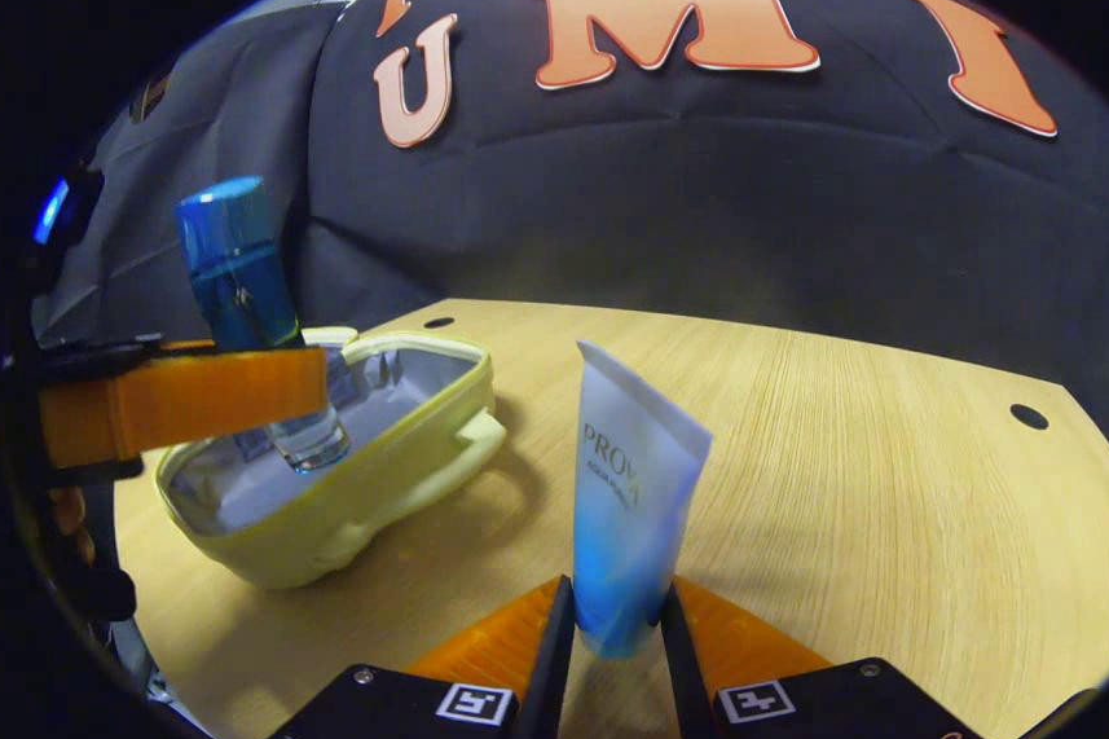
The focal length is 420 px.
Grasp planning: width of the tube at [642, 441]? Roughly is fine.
I'd estimate 3 cm.
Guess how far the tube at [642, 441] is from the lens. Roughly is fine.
Somewhere near 10 cm.
